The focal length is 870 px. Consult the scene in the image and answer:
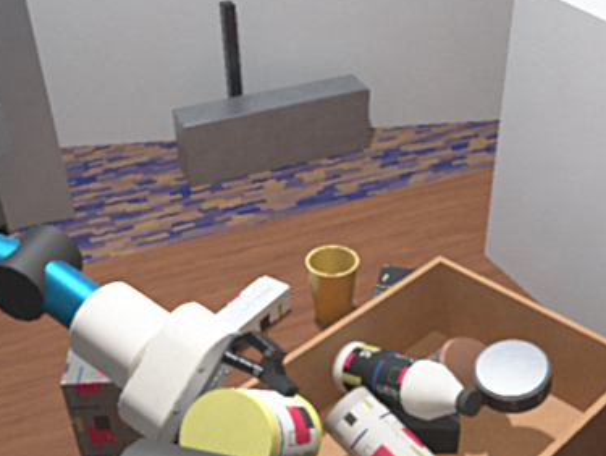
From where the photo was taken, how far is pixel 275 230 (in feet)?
4.707

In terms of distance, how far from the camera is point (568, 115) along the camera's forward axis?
43.31 inches

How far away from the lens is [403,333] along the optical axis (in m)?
1.144

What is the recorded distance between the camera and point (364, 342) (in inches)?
42.62

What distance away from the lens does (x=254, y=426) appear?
1.700 ft

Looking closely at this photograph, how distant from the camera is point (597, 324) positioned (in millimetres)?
1141

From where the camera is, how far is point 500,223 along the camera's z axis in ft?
4.253

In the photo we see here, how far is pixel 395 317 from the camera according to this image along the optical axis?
1.113 meters
